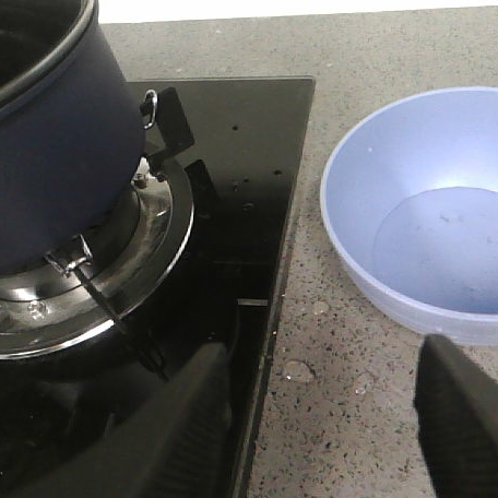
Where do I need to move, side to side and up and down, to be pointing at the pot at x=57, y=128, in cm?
It needs 11.6 cm to the left and 3.1 cm up.

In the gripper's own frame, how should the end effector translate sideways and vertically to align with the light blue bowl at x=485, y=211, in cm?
The sideways and vertical offset from the gripper's axis to the light blue bowl at x=485, y=211 is 9.9 cm to the right and 3.1 cm down.

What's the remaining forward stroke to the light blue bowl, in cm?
Approx. 20.8 cm.

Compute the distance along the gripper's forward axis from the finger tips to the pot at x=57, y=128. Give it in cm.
Approximately 14.0 cm.

